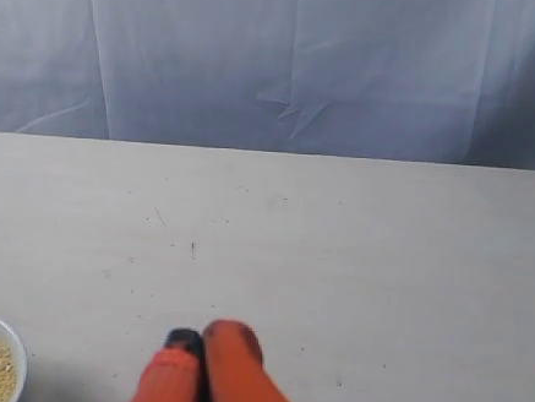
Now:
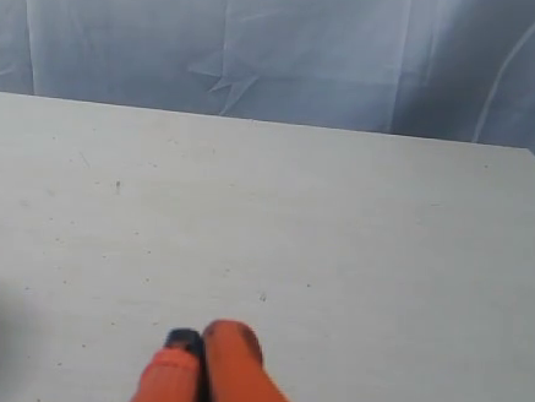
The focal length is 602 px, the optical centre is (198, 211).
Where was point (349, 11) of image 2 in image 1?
[424, 36]
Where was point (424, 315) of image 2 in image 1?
[501, 400]
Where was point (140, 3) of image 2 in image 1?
[207, 38]
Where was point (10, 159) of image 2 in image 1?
[91, 221]
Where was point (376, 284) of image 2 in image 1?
[452, 363]
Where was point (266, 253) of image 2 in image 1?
[339, 326]
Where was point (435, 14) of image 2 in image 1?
[517, 35]
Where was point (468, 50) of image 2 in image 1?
out of view
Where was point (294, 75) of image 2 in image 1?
[365, 100]
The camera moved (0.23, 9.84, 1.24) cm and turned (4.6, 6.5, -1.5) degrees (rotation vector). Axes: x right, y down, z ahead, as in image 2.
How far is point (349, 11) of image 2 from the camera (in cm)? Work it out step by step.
In image 1: (424, 36)
Lens distortion: small
Corrected for the turn = (424, 36) rotated by (-4.6, -6.5, 1.5) degrees = (349, 97)
Parallax in y = 97 − 11 = 86 px
Pixels from centre = 97 − 211 = -114 px
Depth = (focal length × move down − pixels from centre × move ahead) ÷ parallax = (602 × 9.84 − (-114) × 1.24) ÷ 86 = (5923.68 − (-141.36)) ÷ 86 = 6065.04 ÷ 86 = 70.5 cm
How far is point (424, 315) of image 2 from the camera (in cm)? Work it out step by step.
In image 1: (501, 400)
Lens distortion: small
Corrected for the turn = (501, 400) rotated by (-4.6, -6.5, 1.5) degrees = (421, 451)
Parallax in y = 451 − 315 = 136 px
Pixels from centre = 451 − 211 = 240 px
Depth = (focal length × move down − pixels from centre × move ahead) ÷ parallax = (602 × 9.84 − 240 × 1.24) ÷ 136 = (5923.68 − 297.6) ÷ 136 = 5626.08 ÷ 136 = 41.4 cm
